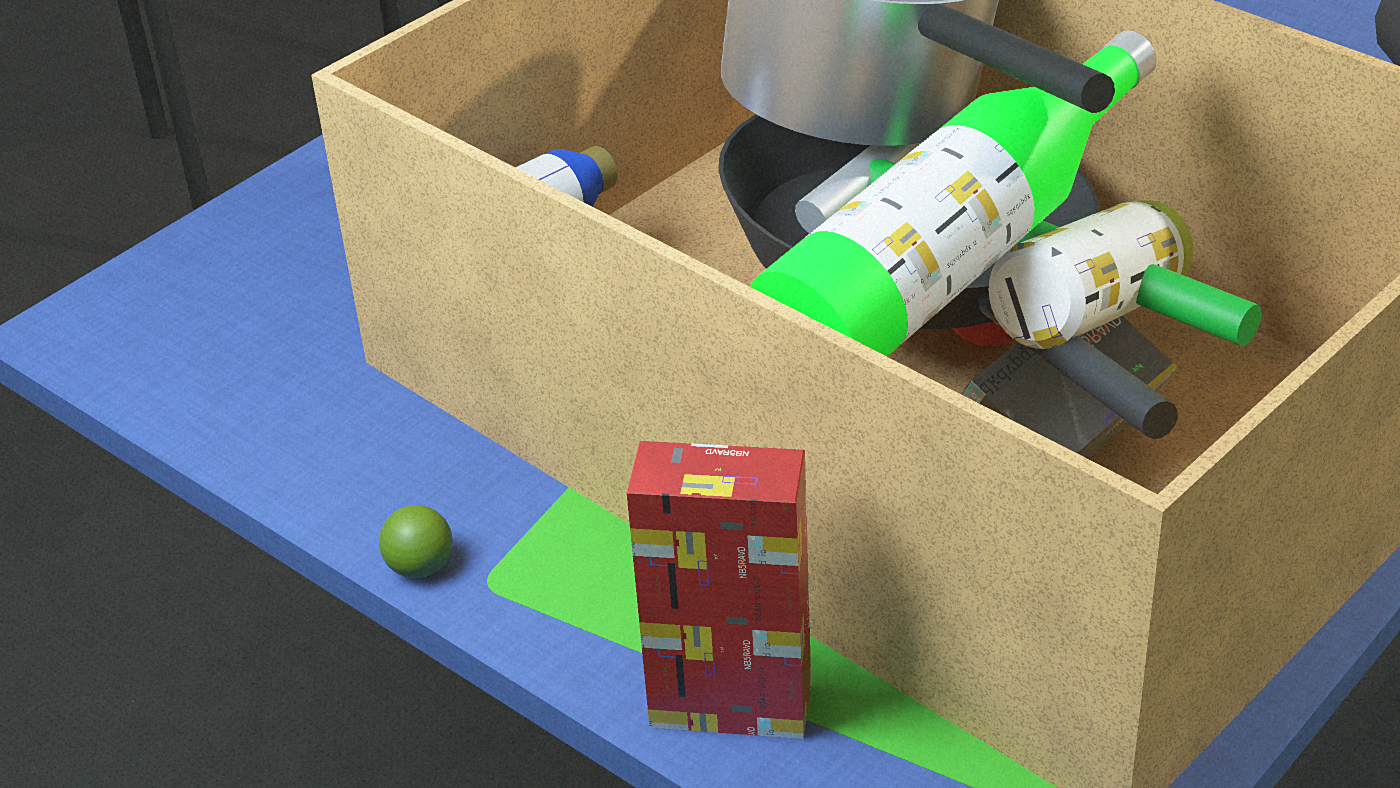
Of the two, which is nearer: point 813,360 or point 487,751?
point 813,360

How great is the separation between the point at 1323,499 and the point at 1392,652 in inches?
51.76

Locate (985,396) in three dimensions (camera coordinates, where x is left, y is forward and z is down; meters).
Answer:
(-0.163, 1.238, 0.001)

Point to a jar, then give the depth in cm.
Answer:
(1085, 271), 118.3 cm

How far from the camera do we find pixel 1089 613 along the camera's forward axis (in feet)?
3.391

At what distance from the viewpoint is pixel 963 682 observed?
44.71 inches

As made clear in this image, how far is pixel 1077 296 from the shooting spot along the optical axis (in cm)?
117.8

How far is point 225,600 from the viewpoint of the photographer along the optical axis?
8.183 feet

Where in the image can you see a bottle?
(946, 209)

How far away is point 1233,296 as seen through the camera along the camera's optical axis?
1206mm

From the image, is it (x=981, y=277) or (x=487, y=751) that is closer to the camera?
(x=981, y=277)

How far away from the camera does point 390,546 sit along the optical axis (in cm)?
124.6

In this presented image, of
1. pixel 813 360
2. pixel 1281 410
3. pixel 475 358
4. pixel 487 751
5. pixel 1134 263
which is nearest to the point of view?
pixel 1281 410

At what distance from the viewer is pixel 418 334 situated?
4.468ft

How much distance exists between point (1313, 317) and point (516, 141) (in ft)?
1.733

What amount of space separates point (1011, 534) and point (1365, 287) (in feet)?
1.319

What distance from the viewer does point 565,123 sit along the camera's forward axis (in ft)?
4.819

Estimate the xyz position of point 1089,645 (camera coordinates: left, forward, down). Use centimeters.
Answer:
(-18.8, 104.6, 12.2)

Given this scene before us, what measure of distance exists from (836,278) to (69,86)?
257.5 centimetres
